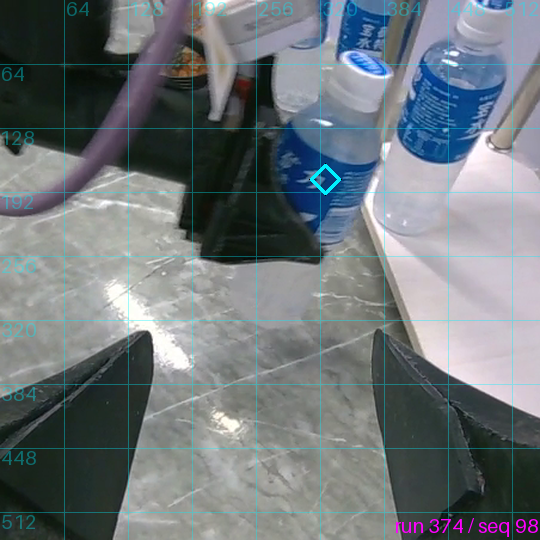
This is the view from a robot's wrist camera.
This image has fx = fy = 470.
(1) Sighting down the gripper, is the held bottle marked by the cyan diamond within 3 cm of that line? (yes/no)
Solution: No
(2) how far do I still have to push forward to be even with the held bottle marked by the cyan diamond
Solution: ~14.2 cm
